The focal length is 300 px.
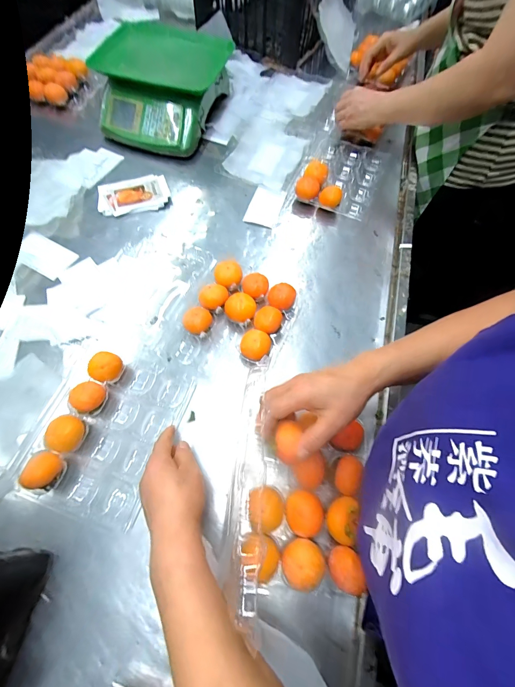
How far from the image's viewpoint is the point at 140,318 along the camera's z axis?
1.746 feet

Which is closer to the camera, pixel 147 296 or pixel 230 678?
pixel 230 678

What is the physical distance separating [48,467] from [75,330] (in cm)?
22.4

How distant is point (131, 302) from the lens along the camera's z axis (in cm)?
54.4

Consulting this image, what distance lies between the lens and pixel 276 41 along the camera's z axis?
0.906 meters

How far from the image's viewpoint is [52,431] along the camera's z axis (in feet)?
1.318

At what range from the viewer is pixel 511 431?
0.171m

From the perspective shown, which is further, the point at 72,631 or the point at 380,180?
the point at 380,180

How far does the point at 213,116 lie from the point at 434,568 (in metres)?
0.984

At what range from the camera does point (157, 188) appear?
654 mm

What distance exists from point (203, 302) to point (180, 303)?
0.045 meters

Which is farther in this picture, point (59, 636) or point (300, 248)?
point (300, 248)

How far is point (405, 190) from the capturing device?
0.661m

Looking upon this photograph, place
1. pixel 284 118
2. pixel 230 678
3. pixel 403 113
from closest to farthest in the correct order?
pixel 230 678, pixel 403 113, pixel 284 118

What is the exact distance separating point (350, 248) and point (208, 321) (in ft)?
1.084

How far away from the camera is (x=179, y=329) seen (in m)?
0.506

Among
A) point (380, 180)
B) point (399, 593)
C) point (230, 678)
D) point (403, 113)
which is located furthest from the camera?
point (380, 180)

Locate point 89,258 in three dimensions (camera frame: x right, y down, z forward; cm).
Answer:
(-32.7, -16.6, 58.3)

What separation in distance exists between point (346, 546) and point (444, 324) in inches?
11.39

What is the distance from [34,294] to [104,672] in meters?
0.554

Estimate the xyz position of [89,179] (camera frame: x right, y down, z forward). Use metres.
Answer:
(-0.377, -0.368, 0.672)

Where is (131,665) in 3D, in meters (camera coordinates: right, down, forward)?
(-0.144, 0.366, 0.340)

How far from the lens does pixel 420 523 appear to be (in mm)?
197
